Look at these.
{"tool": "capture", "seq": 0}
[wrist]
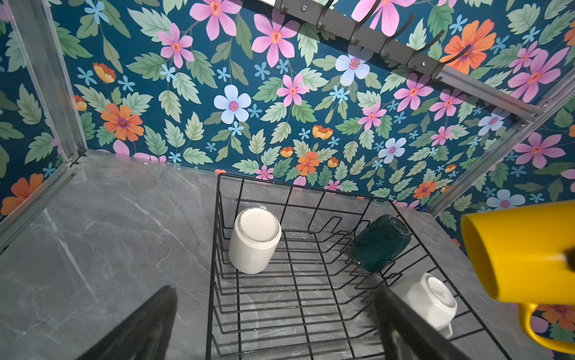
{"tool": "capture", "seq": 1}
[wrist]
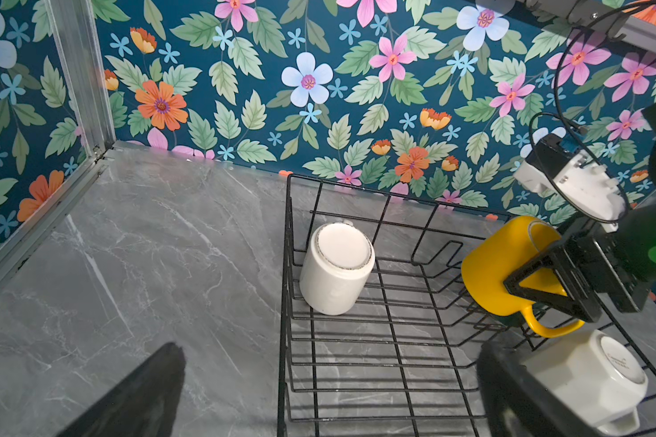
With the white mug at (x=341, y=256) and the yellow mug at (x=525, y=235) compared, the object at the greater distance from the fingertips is the yellow mug.
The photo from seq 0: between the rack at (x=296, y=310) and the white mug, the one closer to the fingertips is the white mug.
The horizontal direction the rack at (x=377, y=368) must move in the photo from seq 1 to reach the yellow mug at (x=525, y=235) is right.
